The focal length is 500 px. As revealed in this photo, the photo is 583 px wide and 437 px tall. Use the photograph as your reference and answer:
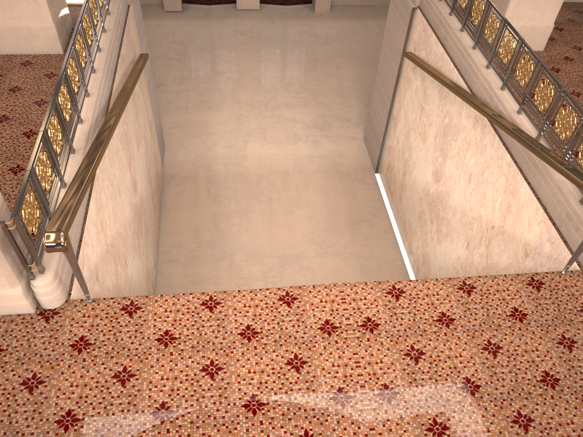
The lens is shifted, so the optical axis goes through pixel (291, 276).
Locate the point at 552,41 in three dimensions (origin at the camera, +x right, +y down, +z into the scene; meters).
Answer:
(3.46, -3.10, 6.65)

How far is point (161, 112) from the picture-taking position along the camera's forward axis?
33.8 feet

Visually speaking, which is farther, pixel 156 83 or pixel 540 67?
pixel 156 83

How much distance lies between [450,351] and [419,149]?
15.1 ft

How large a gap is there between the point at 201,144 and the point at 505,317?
742 centimetres

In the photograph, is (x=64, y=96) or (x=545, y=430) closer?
(x=545, y=430)

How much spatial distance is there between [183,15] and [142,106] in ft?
24.5

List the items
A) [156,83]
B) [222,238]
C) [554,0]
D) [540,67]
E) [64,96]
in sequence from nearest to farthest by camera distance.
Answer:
[64,96], [540,67], [554,0], [222,238], [156,83]

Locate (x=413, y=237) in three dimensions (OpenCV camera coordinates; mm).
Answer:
(1895, -600, 7821)

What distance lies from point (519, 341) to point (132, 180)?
4723mm

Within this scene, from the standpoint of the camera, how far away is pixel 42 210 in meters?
3.52

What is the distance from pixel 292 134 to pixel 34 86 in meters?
5.53

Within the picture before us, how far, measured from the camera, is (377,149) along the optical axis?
9.15 metres

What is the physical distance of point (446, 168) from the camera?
6470mm

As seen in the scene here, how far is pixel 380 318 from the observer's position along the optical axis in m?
3.66

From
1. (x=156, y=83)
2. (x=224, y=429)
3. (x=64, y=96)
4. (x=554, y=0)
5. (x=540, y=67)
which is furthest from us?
(x=156, y=83)

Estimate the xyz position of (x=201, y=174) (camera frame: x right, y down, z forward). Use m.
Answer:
(-1.64, -1.84, 9.14)

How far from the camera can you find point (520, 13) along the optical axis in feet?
19.9

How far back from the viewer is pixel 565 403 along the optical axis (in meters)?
3.30

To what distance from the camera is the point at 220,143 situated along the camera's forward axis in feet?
32.0

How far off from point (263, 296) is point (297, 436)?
109 cm

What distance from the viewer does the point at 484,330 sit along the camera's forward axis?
143 inches
